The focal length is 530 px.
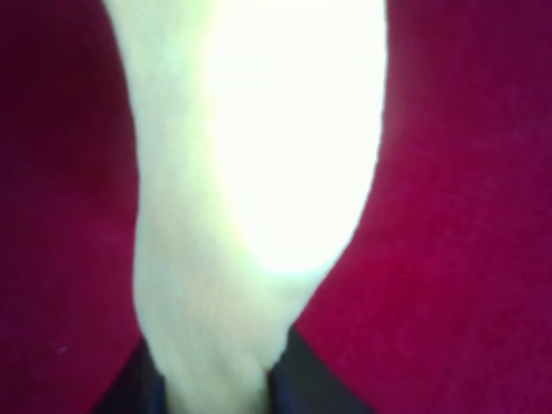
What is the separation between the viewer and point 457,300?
0.301 m

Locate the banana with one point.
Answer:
(260, 172)

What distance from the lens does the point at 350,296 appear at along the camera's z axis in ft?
0.982

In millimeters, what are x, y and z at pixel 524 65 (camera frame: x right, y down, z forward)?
(136, -85, 299)

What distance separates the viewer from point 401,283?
30.0 centimetres

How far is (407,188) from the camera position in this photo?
29.9 cm

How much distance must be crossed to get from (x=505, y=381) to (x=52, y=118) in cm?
29.2

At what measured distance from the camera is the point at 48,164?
0.292 m

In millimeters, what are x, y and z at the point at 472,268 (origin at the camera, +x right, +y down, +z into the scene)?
(108, 29, 301)

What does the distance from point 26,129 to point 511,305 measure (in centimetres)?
28.6

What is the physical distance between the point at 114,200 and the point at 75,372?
98mm

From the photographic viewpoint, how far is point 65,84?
291 mm

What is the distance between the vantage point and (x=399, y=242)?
0.299 meters

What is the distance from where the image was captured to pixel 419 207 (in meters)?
0.299

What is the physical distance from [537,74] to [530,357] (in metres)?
0.159
